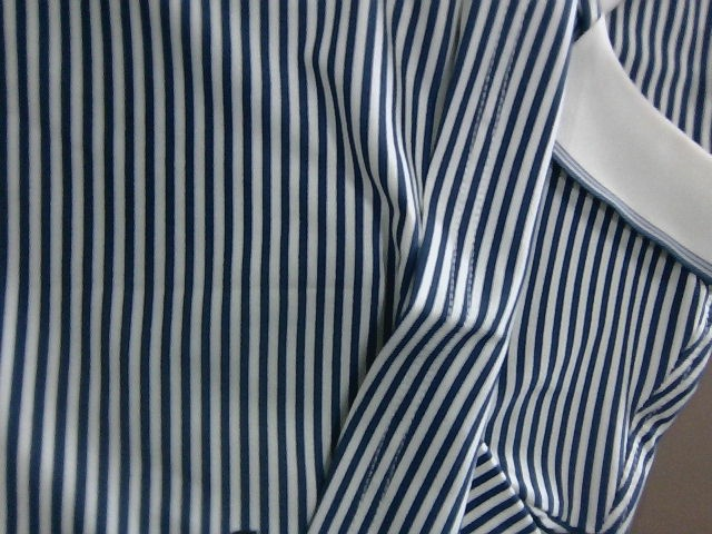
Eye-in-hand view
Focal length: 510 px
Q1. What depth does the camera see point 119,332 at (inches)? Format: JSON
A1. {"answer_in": 6.5}

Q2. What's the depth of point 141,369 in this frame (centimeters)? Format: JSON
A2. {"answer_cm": 16.6}

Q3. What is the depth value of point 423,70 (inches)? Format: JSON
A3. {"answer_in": 7.1}

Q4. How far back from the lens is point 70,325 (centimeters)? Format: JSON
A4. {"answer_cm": 16.1}

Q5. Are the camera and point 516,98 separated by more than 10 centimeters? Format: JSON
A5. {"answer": true}

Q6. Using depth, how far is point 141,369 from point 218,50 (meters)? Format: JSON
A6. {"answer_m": 0.104}

